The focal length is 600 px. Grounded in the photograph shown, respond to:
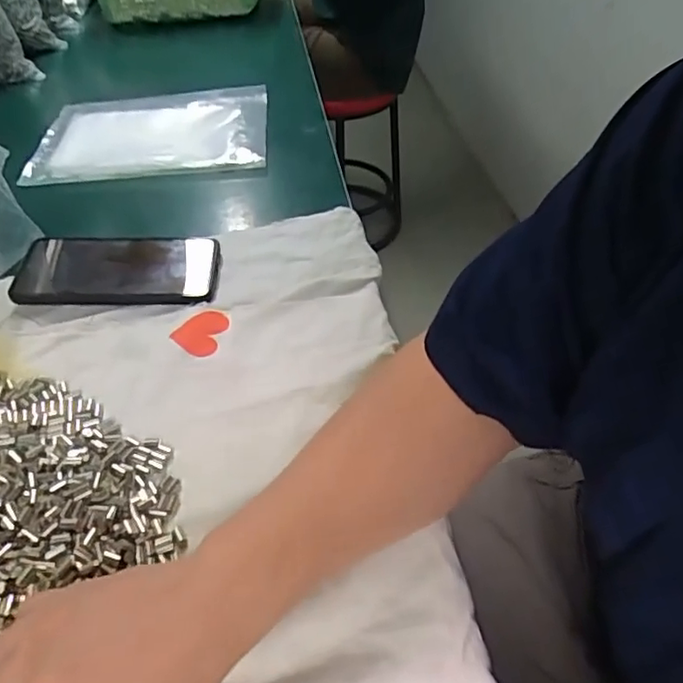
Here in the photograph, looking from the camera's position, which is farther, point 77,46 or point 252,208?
point 77,46

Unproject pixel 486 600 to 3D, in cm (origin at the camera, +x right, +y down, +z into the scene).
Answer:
(11.5, 20.5, 48.1)

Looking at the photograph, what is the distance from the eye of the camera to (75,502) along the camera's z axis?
0.357m

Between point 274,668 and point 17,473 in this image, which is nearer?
point 274,668

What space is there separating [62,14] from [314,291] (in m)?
0.822

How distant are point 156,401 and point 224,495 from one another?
0.092m

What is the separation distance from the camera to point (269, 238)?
1.813 feet

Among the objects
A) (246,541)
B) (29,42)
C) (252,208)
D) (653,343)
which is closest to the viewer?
(653,343)

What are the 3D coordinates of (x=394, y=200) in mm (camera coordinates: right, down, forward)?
(155, -412, 1737)

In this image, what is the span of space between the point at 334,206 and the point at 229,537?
369 mm

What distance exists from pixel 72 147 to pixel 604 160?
614 millimetres

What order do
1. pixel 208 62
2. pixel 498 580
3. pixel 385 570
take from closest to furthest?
pixel 385 570, pixel 498 580, pixel 208 62

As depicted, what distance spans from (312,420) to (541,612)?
247 millimetres

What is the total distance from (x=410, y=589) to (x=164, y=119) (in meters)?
0.618

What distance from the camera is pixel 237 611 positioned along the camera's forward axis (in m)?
0.269

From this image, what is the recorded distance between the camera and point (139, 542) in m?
0.347

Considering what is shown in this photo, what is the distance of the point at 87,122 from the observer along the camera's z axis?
0.723 m

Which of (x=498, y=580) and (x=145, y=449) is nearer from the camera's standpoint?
(x=145, y=449)

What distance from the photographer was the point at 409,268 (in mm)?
1940

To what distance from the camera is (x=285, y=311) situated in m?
0.475

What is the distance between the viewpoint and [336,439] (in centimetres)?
32.9

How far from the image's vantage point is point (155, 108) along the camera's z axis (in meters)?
0.727

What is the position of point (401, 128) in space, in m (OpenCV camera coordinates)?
(0.152, -0.541, 1.503)
